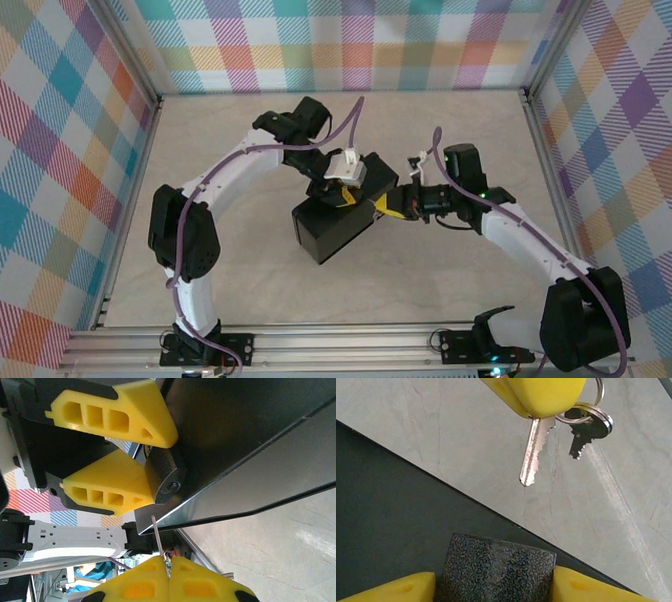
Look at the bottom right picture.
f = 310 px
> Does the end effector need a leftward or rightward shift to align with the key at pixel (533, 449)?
Right.
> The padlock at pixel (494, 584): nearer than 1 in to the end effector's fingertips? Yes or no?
yes
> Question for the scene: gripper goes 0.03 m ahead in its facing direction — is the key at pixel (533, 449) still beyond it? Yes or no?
no
